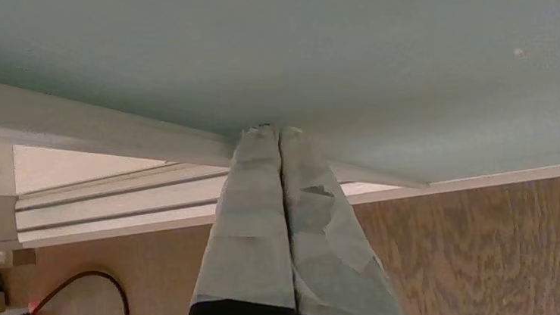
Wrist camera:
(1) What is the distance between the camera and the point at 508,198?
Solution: About 72.8 cm
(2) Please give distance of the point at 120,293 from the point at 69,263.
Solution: About 14.5 cm
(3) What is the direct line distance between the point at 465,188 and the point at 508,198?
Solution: About 6.4 cm
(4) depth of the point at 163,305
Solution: About 89.8 cm
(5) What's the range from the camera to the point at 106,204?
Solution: About 87.5 cm
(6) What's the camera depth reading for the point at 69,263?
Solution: About 98.3 cm
